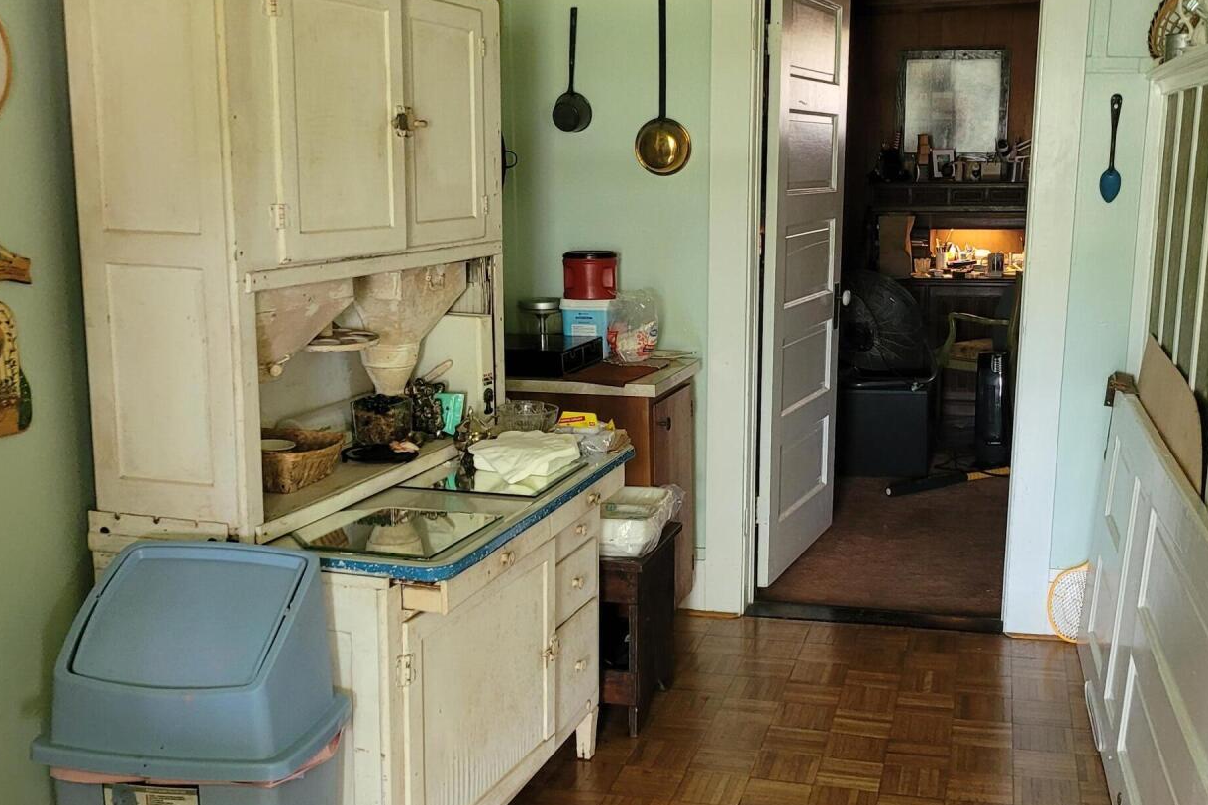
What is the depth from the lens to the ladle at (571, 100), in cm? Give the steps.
Edge pixels: (577, 8), (556, 129)
True size across the line of sight ≈ 36.3 cm
Size in the image = √((577 − 556)² + (129 − 8)²) = 123 px
Focal length ≈ 1490 px
Depth = focal length × true size ÷ size in the image = 1490 × 36.3 ÷ 123 = 439.7 cm
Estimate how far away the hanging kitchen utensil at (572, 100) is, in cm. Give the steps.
Edge pixels: (571, 8), (571, 133)
True size across the line of sight ≈ 37.2 cm
Size in the image = 133 − 8 = 125 px
Depth = focal length × true size ÷ size in the image = 1490 × 37.2 ÷ 125 = 443.4 cm
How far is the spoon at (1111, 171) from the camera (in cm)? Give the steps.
Edge pixels: (1111, 96), (1110, 204)
True size across the line of sight ≈ 30.4 cm
Size in the image = √((1111 − 1110)² + (204 − 96)²) = 108 px
Depth = focal length × true size ÷ size in the image = 1490 × 30.4 ÷ 108 = 419.4 cm
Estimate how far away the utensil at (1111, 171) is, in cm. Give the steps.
Edge pixels: (1111, 96), (1110, 204)
True size across the line of sight ≈ 30.4 cm
Size in the image = √((1111 − 1110)² + (204 − 96)²) = 108 px
Depth = focal length × true size ÷ size in the image = 1490 × 30.4 ÷ 108 = 419.4 cm
